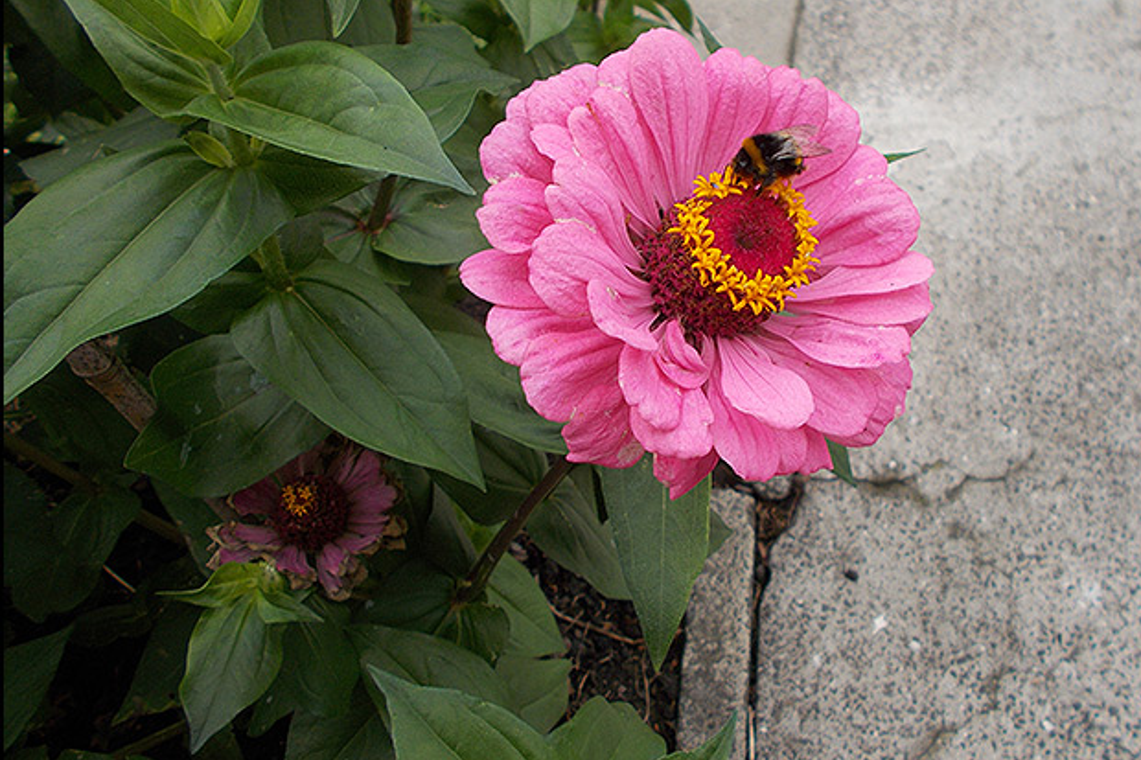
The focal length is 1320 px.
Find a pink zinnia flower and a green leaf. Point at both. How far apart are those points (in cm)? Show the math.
Pink zinnia flower: pixel (698, 265), depth ≈ 27.0 cm
Green leaf: pixel (332, 113), depth ≈ 24.3 cm
Offset across the image ≈ 7.3 cm
Depth offset = 27.0 - 24.3 = 2.7 cm
Straight-line distance = √(offset across the image² + depth offset²) = √(7.3² + 2.7²) = 7.8 cm
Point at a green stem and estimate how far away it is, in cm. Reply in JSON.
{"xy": [402, 32], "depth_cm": 33.1}
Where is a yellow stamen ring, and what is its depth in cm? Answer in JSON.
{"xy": [722, 264], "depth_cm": 26.8}
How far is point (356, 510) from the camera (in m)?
0.327
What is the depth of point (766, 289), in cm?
26.8
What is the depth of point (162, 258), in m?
0.245
